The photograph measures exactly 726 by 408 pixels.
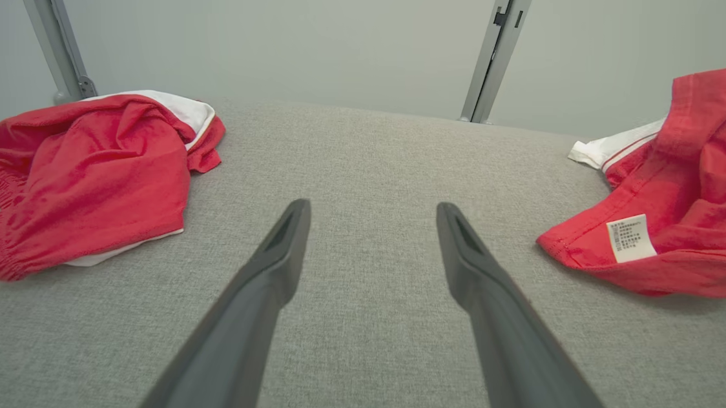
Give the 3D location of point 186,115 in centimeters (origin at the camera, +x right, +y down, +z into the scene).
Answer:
(-16.2, -8.1, 28.4)

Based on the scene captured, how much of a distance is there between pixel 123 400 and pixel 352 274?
0.14 metres

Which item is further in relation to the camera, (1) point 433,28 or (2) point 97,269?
(1) point 433,28

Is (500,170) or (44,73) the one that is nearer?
(500,170)

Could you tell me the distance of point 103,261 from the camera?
0.20 meters

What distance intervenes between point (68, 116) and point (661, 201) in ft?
1.73

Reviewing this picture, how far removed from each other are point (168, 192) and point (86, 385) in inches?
4.99

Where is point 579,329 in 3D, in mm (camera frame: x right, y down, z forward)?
(143, 83, 205)

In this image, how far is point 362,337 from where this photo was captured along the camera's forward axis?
0.614ft

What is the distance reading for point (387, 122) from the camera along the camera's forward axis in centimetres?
42.3

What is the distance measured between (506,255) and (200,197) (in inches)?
9.81

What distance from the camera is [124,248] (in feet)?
0.67

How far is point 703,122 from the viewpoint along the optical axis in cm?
27.8

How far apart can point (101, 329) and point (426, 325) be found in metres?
0.19

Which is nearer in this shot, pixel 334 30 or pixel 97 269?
pixel 97 269

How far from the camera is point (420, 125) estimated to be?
0.43m

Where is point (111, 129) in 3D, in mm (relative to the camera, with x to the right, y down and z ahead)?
(-209, -62, 253)

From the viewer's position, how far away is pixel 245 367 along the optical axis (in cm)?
6.3

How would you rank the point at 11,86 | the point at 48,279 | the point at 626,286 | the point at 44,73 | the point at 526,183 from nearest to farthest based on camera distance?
the point at 48,279
the point at 626,286
the point at 526,183
the point at 11,86
the point at 44,73

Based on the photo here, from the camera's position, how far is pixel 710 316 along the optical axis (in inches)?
8.78

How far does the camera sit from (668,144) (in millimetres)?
285

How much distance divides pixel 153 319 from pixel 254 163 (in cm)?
16.4

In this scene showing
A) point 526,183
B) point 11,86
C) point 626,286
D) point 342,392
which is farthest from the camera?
point 11,86
